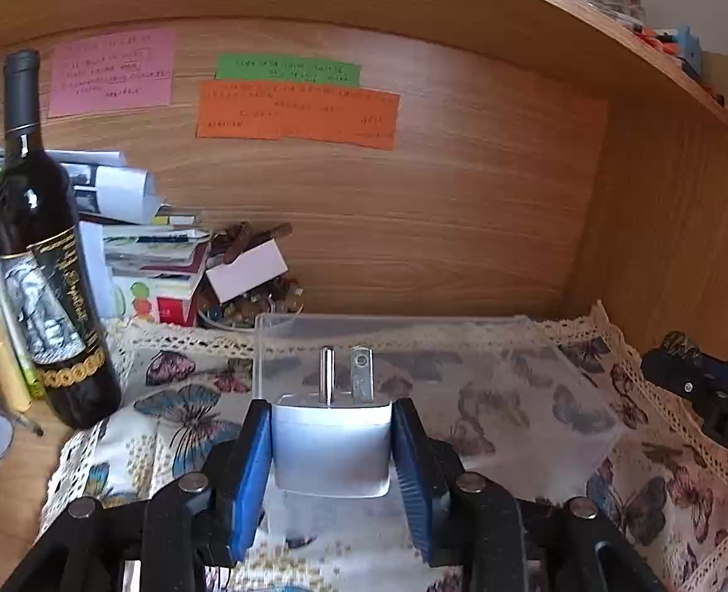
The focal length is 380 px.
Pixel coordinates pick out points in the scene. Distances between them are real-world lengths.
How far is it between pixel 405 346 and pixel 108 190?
12.61 inches

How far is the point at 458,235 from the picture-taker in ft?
1.504

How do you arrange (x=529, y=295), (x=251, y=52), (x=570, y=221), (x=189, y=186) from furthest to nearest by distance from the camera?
(x=529, y=295), (x=570, y=221), (x=189, y=186), (x=251, y=52)

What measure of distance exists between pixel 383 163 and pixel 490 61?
181mm

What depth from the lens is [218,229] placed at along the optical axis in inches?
15.15

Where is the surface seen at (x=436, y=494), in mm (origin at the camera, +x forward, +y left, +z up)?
(72, -16, -42)

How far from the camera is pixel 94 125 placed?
0.960 feet

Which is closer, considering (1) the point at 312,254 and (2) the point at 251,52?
(2) the point at 251,52

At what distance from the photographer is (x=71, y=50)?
243mm

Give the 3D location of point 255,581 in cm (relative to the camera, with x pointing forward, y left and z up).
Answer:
(16.5, 5.9, -16.1)

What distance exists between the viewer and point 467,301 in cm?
50.5

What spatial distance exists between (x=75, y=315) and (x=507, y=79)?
486 millimetres

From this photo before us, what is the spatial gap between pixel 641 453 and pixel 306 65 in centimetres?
49.9

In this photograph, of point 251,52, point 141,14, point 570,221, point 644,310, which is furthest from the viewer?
point 570,221

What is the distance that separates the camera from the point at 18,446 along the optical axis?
19.7cm

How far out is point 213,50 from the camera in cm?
29.6

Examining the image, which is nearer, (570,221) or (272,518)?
(272,518)

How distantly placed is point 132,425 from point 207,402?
0.216 feet

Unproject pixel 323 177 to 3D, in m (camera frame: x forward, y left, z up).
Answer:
(0.390, 0.041, 0.125)

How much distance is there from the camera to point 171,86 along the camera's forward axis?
0.990 ft

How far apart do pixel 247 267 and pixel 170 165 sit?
0.143m

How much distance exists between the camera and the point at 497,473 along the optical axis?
0.871 feet

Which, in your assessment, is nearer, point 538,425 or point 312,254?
point 538,425
